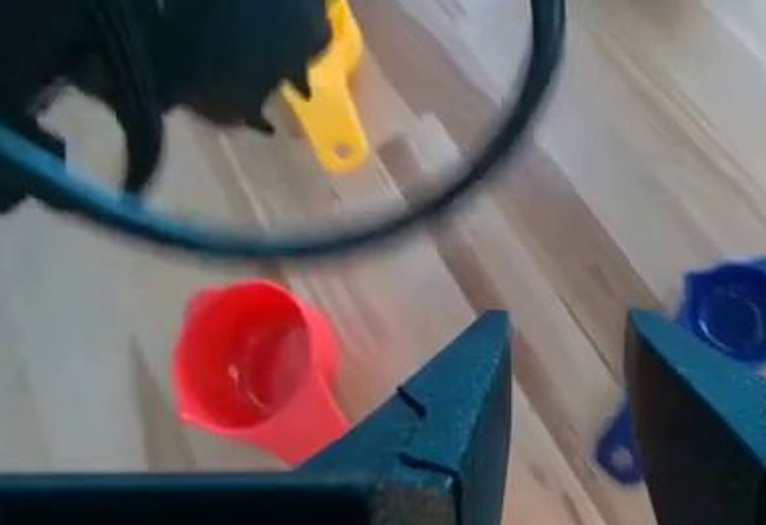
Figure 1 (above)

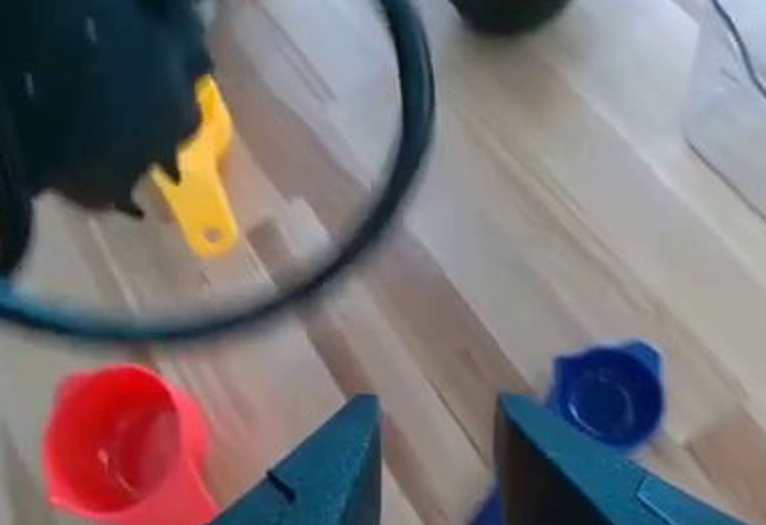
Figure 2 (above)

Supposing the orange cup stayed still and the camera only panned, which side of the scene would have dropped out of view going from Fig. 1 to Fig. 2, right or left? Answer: left
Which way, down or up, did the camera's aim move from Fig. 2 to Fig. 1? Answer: down
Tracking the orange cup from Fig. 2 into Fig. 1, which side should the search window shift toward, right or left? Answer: right
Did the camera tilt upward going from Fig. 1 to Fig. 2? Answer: yes
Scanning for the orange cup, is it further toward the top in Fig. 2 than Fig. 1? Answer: no
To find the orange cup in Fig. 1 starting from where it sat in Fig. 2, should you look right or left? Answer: right
